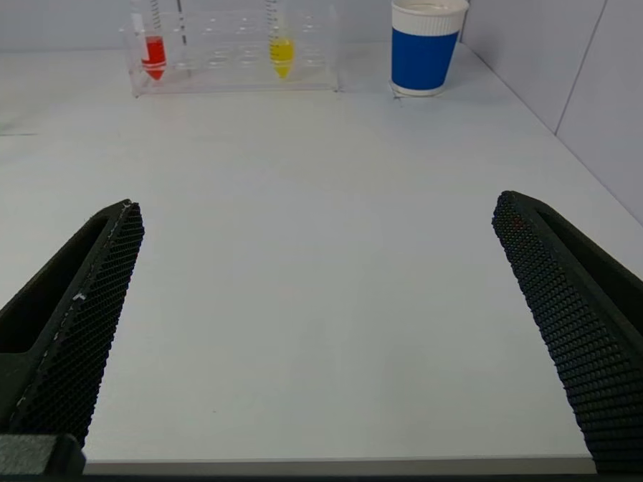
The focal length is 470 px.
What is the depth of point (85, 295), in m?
0.090
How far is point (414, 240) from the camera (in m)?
0.322
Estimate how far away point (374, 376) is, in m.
0.239
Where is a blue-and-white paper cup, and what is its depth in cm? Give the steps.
Position in the image: (426, 13)
Edge pixels: (392, 44), (454, 44)
Span in pixels = 454 - 392 = 62 px
True span ≈ 6.2 cm
Depth = focal length × true span / span in pixels = 470 × 6.2 / 62 = 47.0 cm
